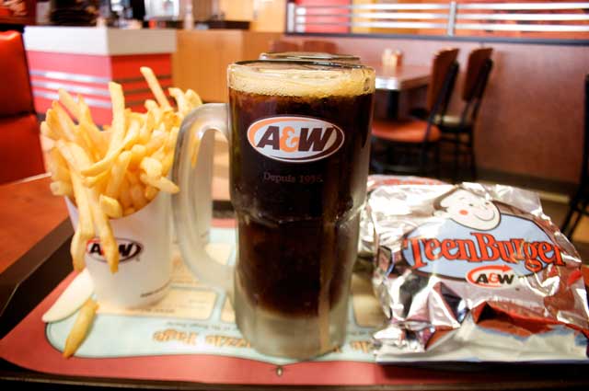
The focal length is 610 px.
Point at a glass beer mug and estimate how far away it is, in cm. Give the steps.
Position in the image: (283, 198)
Edge pixels: (278, 355), (286, 63)
Size in pixels = √((286 - 278)² + (355 - 63)²) = 292 px
Actual size ≈ 15.7 cm
Depth = focal length · actual size / size in pixels = 610 · 15.7 / 292 = 32.8 cm
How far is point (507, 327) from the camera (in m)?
0.33
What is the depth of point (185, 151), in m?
0.34
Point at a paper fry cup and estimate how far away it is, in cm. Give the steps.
Position in the image: (133, 257)
Edge pixels: (115, 304), (160, 191)
Size in pixels = √((160 - 115)² + (304 - 191)²) = 122 px
Actual size ≈ 7.3 cm
Depth = focal length · actual size / size in pixels = 610 · 7.3 / 122 = 36.5 cm
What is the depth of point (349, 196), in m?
0.33
